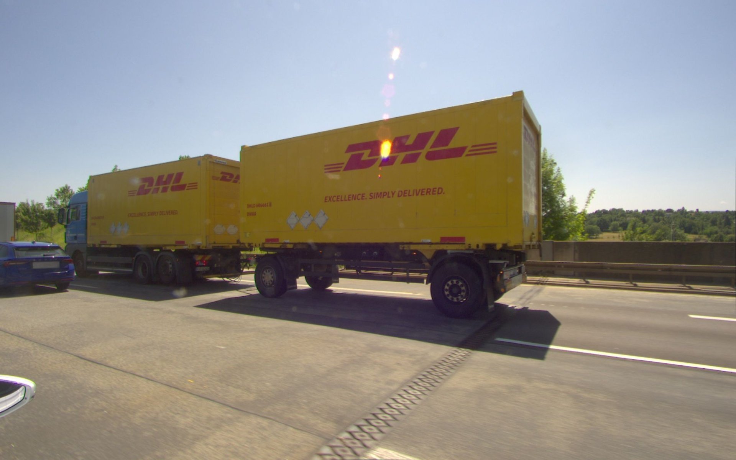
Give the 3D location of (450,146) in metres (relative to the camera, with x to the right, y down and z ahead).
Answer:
(1.61, -1.70, 7.31)

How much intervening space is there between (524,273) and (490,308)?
1.04 meters

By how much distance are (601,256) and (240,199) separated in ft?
41.3

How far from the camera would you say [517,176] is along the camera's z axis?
6681 mm

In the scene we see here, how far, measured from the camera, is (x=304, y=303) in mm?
8890

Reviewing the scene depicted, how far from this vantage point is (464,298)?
725cm

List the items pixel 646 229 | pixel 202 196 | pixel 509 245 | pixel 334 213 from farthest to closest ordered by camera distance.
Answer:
1. pixel 646 229
2. pixel 202 196
3. pixel 334 213
4. pixel 509 245

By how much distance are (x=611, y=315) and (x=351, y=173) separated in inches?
244

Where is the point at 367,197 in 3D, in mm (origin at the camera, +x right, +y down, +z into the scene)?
(-26, -848, 8304)

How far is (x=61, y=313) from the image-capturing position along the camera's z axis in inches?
300

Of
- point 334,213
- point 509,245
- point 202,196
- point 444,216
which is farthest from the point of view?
point 202,196

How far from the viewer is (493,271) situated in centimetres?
719

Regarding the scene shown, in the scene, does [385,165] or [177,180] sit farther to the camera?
[177,180]

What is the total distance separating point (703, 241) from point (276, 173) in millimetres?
13237

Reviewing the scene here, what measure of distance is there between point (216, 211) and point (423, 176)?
22.7ft

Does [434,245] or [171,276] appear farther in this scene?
[171,276]

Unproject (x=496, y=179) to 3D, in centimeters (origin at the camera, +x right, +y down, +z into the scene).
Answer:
(233, -100, 687)

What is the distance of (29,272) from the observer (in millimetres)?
10185

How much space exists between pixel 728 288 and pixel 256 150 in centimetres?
1408

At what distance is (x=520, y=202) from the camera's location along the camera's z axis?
21.8ft

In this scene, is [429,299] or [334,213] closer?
[334,213]

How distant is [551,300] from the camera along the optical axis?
9570mm

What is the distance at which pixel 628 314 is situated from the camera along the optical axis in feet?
25.6
